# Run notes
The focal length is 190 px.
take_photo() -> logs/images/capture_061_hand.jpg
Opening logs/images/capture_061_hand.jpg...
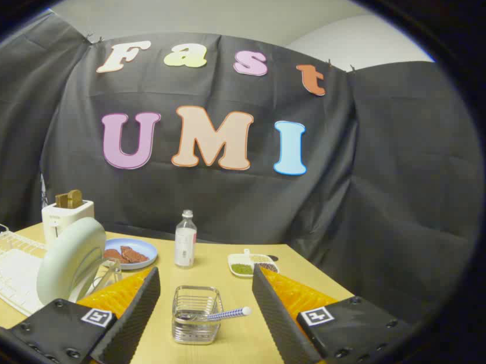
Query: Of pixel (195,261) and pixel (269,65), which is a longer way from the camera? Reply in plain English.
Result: The farther one is pixel (269,65).
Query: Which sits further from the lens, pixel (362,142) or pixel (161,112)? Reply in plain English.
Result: The more distant is pixel (362,142).
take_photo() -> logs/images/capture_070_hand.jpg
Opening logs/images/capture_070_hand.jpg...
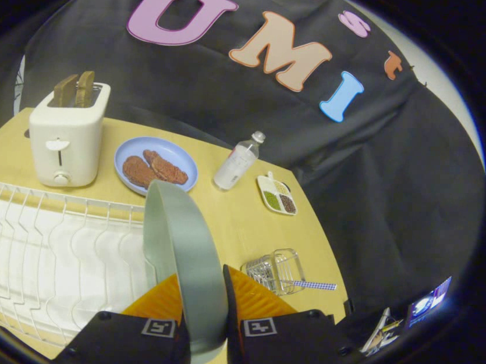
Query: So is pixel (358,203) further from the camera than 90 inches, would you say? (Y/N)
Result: N
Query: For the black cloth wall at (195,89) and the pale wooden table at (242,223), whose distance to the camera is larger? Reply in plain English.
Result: the black cloth wall
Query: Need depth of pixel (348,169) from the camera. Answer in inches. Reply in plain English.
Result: Somewhere near 41.0 inches.
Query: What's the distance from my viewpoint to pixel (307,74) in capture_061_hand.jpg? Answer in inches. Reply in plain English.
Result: I'd estimate 36.8 inches.
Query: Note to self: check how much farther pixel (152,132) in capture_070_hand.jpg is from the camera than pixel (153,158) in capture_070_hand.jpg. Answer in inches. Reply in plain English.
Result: 4.3 inches behind.
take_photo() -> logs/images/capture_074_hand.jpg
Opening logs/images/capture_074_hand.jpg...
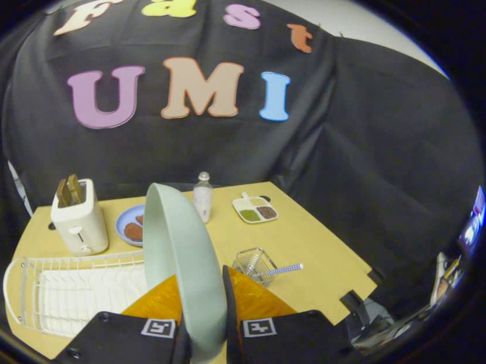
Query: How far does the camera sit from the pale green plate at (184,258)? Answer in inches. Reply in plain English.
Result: That's 3.1 inches.
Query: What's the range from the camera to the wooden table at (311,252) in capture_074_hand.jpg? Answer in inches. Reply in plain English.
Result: The camera is 21.8 inches from the wooden table at (311,252) in capture_074_hand.jpg.
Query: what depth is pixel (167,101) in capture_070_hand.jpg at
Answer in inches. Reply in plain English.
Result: The camera is 23.8 inches from pixel (167,101) in capture_070_hand.jpg.
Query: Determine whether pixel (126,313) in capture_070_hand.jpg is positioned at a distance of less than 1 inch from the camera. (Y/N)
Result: N
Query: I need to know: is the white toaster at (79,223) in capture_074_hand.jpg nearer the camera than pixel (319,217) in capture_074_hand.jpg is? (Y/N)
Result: Y
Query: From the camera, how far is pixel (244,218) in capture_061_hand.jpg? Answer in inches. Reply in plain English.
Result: 34.6 inches.
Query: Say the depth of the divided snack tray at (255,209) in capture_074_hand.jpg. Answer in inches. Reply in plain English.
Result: Depth: 28.6 inches.
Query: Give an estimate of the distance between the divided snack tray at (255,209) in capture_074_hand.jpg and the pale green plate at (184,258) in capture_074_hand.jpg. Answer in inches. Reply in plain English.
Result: It comes to 25.9 inches.
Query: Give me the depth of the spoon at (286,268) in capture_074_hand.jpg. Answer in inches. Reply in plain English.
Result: Approximately 13.1 inches.
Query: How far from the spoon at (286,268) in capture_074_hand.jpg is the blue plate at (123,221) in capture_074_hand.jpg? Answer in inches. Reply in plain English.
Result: Around 20.4 inches.
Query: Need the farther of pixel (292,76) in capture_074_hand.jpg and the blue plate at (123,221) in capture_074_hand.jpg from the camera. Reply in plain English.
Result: Pixel (292,76) in capture_074_hand.jpg is more distant.
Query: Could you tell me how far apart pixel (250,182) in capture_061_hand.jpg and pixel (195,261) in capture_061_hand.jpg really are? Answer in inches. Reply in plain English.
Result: My estimate is 19.0 inches.
